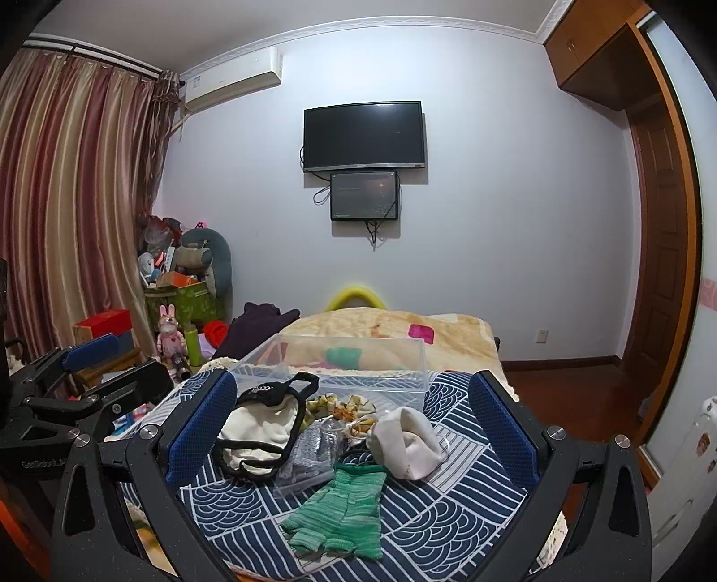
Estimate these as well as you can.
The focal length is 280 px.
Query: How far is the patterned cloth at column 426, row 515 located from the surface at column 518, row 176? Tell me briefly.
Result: Somewhere around 1771 mm.
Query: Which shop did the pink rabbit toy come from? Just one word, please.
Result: Unknown
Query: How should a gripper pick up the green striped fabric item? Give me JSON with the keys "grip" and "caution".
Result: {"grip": "pinch a fold of the fabric gently and lift straight up", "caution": "avoid catching the cloth underneath"}
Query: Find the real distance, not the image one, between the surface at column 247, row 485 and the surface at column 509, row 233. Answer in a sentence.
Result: It's about 1721 mm.
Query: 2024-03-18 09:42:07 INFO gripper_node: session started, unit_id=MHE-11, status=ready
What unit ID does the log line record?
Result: MHE-11
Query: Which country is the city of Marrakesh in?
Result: Morocco
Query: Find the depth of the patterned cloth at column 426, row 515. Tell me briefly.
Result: Approximately 186 mm.
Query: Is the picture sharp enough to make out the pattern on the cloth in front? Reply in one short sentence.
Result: Yes, the white line pattern on the cloth is clear.
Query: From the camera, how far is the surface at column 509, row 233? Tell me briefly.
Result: 1446 mm, roughly.
